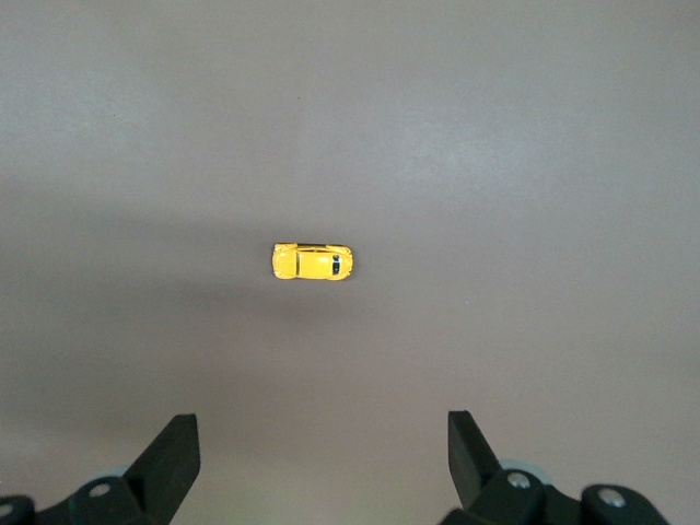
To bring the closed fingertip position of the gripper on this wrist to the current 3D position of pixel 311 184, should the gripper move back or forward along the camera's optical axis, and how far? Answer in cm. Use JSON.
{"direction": "forward", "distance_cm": 39.9}

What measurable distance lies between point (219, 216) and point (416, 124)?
0.29 metres

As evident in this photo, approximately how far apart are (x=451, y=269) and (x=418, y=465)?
0.30 meters

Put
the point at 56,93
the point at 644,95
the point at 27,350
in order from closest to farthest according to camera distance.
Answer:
the point at 644,95
the point at 56,93
the point at 27,350

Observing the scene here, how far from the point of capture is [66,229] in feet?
1.95

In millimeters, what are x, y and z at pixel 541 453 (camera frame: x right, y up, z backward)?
(274, -274, -608)

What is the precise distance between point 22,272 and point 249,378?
36.4cm

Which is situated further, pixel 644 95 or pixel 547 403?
pixel 547 403

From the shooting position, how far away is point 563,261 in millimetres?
560

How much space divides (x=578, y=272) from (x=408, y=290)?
0.23m

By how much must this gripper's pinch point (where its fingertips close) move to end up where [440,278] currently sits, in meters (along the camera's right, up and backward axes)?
(0.129, 0.041, -0.410)

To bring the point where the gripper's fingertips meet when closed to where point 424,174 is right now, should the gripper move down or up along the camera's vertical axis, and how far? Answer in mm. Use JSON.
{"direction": "up", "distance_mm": 177}

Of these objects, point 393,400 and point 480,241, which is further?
point 393,400

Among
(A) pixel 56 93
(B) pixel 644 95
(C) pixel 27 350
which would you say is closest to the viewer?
(B) pixel 644 95

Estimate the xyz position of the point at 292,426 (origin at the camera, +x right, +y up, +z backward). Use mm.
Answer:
(-89, -239, -623)

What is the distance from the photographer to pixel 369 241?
571 mm

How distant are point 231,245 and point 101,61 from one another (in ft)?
0.96

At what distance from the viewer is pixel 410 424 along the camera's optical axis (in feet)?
2.01

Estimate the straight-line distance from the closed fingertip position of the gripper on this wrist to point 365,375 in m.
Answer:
0.45

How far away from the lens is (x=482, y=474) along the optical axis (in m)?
0.12

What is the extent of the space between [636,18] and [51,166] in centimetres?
77.7

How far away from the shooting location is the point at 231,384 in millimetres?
617

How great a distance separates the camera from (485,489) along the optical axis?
0.11 metres

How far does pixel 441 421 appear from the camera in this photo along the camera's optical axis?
1.996 ft

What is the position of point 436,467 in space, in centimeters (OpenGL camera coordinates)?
(12.4, -30.0, -62.2)

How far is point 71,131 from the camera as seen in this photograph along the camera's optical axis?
0.57 metres
